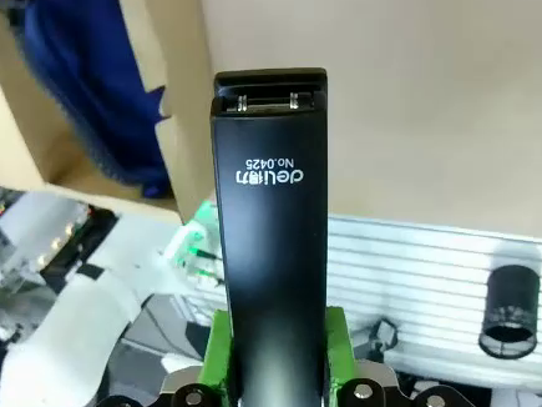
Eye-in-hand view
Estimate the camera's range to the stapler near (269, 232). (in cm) about 11.3 centimetres
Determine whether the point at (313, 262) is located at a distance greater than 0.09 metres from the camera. yes
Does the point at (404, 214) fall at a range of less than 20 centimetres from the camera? no
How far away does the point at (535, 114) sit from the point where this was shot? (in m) about 0.281 metres
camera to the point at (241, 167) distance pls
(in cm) about 10.8 centimetres
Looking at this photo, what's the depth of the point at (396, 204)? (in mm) about 389 millimetres
